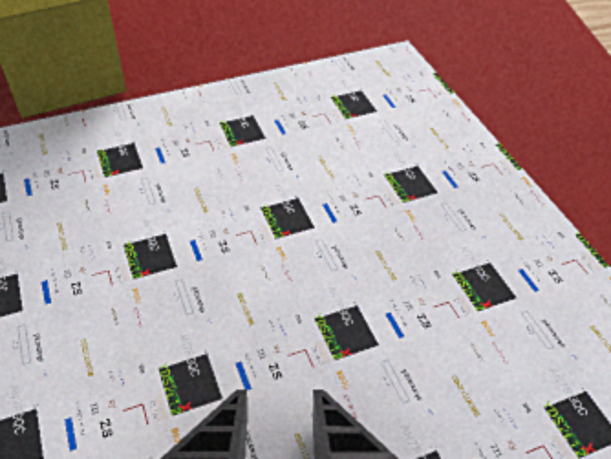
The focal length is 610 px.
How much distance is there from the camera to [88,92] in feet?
0.850

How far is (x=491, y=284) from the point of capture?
211mm

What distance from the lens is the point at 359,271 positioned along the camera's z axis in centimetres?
21.1

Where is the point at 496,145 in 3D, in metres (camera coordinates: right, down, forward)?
(0.078, -0.035, 0.257)

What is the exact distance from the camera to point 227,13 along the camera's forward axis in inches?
12.32

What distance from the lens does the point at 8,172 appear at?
23.3 centimetres

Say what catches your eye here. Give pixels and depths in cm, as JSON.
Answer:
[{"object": "block", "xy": [50, 30], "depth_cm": 23.2}]

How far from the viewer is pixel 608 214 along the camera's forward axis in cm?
23.5

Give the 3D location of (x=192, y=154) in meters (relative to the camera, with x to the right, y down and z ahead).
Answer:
(-0.045, -0.030, 0.245)

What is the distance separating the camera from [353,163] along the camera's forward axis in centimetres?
24.6

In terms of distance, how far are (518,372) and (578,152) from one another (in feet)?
0.363

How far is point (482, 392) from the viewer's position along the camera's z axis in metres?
0.185
